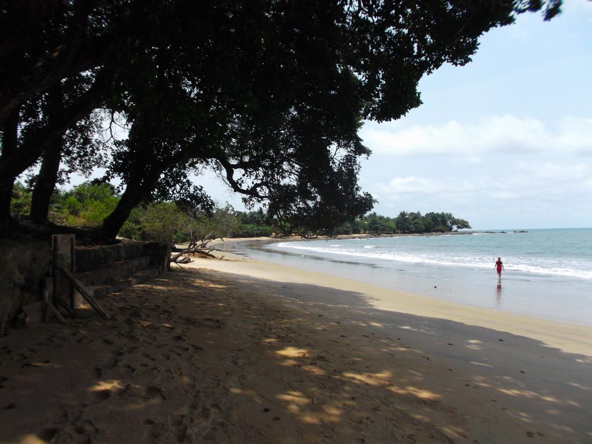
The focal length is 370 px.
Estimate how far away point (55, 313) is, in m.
4.555
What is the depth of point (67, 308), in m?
4.824
